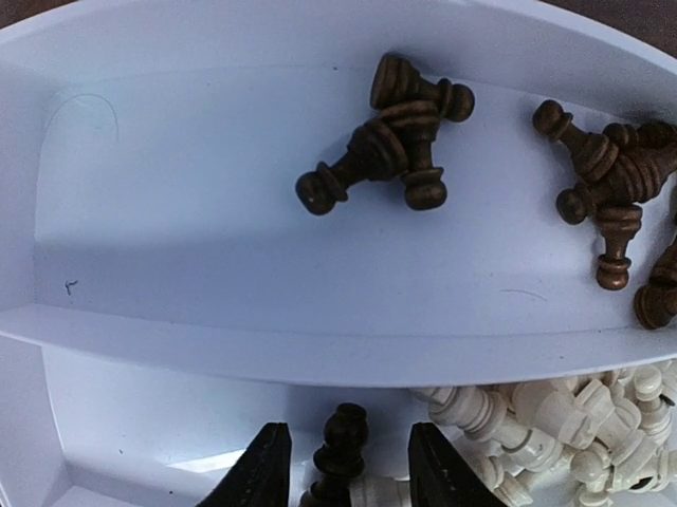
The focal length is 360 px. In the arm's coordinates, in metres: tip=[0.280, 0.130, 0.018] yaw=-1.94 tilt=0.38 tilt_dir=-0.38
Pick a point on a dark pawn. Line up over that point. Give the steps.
Dark pawn: at (340, 462)
Where the gripper would land: (349, 442)
Offset right in the picture ≈ -0.003 m
Offset up in the picture ≈ -0.006 m
Picture right, in the arm's axes = (cos(yaw), sin(yaw)) = (cos(-1.94), sin(-1.94)) = (-0.361, -0.933)
Picture up, in the arm's axes = (-sin(yaw), cos(yaw)) = (0.933, -0.361)
Move = offset right × picture right + offset up × picture up = -0.003 × (-0.361, -0.933) + (-0.006) × (0.933, -0.361) = (-0.005, 0.005) m
New position = tip + move = (0.280, 0.130) + (-0.005, 0.005) = (0.275, 0.135) m
Distance to move = √((-0.005)² + 0.005²) = 0.007 m
Lined up before moving (within 0.02 m)? 0.007 < 0.02, so yes
